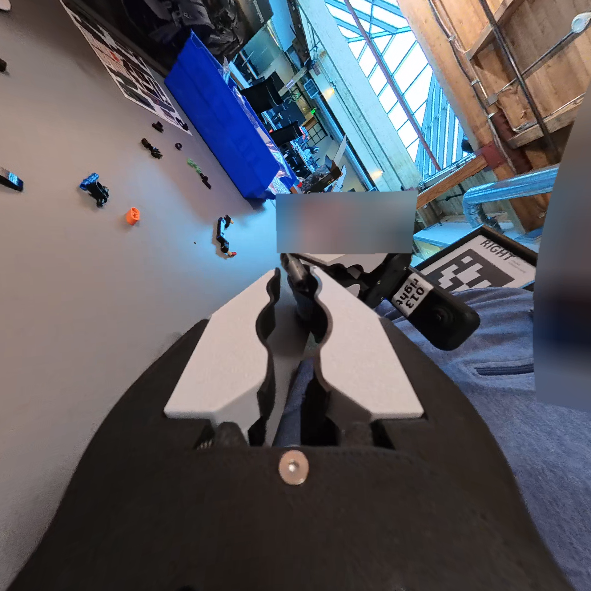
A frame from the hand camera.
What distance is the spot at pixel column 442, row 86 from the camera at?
about 136.6 inches
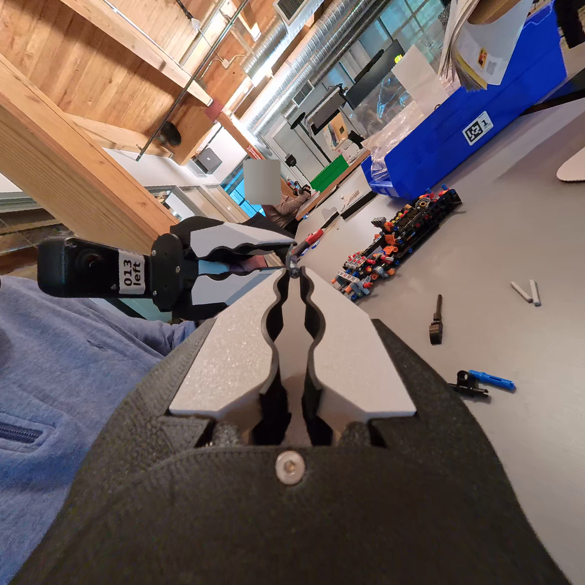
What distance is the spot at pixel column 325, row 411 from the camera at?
about 2.8 inches
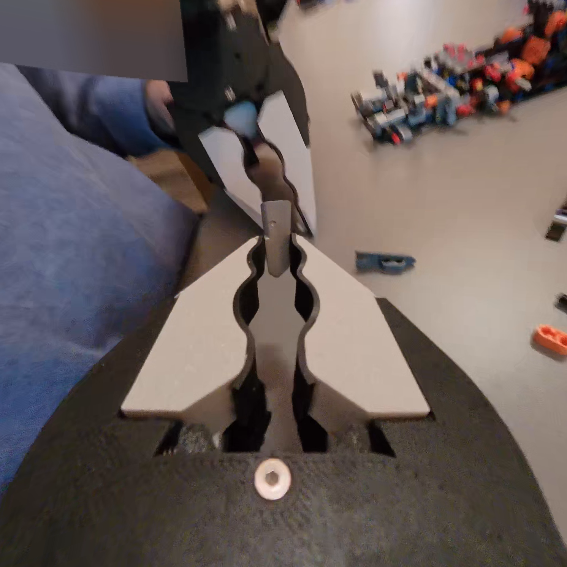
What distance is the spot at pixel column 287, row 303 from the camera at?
about 8.5 inches
